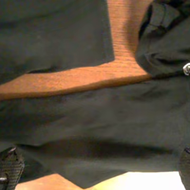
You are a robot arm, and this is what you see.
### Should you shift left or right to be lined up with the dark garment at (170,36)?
right

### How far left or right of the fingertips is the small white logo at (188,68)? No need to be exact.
right by 12 centimeters

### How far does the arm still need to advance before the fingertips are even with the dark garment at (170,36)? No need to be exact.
14 centimeters

